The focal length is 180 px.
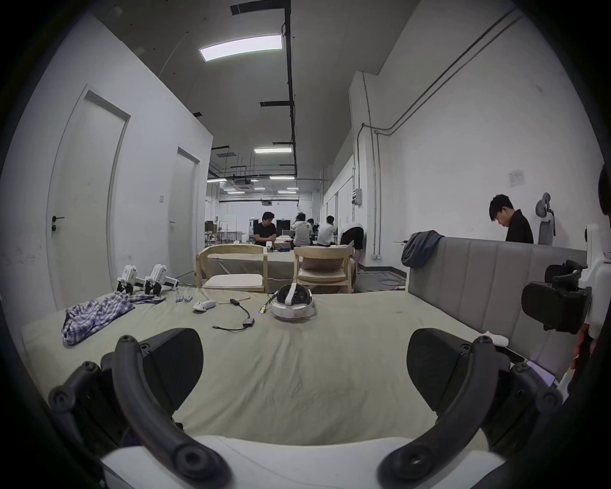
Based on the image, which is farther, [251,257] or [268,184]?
[268,184]

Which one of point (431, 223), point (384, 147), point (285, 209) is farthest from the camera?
point (285, 209)

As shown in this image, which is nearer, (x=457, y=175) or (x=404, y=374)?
(x=404, y=374)

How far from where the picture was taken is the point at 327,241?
186.22 inches

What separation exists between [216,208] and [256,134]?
3.553 meters

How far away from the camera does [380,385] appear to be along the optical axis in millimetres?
348

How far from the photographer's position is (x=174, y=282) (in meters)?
0.982

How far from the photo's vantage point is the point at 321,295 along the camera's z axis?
106.4cm

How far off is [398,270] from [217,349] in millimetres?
3786

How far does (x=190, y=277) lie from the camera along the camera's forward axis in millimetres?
2920

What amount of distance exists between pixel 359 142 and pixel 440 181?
8.269 ft

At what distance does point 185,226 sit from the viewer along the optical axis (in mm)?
2950

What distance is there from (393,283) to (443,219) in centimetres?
139.0

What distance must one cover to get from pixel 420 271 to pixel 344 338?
66.5 centimetres

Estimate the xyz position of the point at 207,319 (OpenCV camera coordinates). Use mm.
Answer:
(-426, 321, 671)

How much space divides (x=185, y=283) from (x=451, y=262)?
131.71 inches

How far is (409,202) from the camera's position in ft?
10.032

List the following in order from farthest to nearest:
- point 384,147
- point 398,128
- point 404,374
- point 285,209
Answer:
point 285,209 > point 384,147 > point 398,128 > point 404,374

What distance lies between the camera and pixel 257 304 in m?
0.883

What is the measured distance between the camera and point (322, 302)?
94.2cm

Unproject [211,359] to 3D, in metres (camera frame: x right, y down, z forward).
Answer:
(-0.282, 0.342, 0.426)

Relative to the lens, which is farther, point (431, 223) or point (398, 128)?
point (398, 128)

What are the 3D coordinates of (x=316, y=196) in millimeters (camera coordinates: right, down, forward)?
(435, -2056, 7490)
